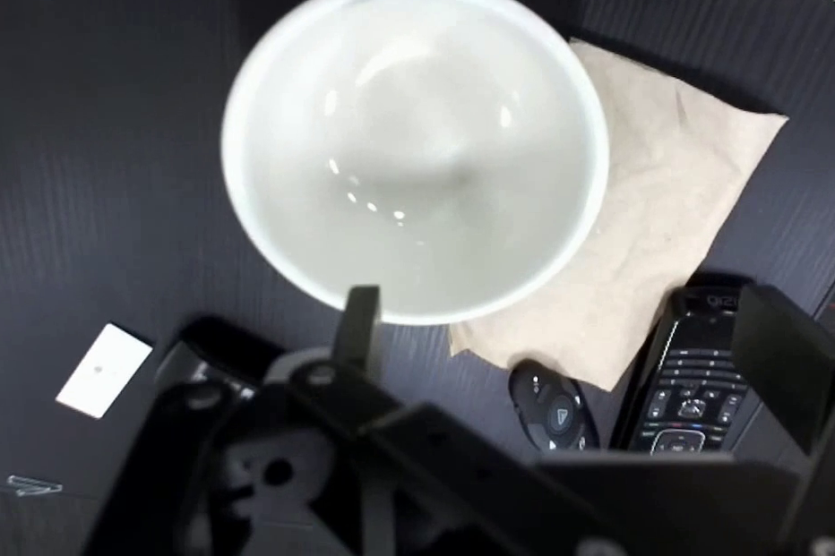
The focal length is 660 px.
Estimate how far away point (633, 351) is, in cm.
34.3
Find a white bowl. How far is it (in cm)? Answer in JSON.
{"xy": [413, 136], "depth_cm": 28.2}
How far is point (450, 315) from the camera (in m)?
0.25
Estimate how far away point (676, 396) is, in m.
0.34
